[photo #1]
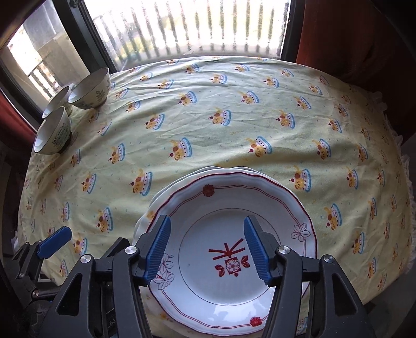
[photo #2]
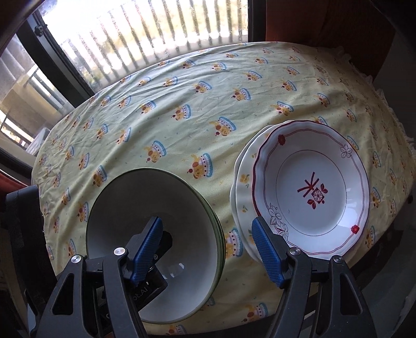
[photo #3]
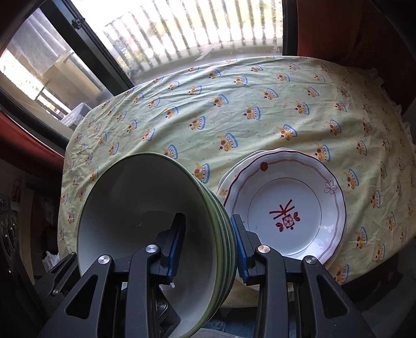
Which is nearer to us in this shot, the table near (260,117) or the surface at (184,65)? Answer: the table near (260,117)
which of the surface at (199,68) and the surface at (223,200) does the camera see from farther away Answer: the surface at (199,68)
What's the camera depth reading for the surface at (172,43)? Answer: 46.8 cm
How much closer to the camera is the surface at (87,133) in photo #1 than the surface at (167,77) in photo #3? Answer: 13.9 cm
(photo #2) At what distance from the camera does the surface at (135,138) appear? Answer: 25.9 cm
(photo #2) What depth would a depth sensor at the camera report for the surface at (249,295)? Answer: 16.0 cm
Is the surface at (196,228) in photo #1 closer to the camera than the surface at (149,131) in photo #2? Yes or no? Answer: yes
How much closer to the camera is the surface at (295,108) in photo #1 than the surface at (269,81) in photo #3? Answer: 6.8 cm
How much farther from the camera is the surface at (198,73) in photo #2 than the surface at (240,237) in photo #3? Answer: 21.8 cm
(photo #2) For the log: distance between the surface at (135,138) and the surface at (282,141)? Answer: 23.6 cm
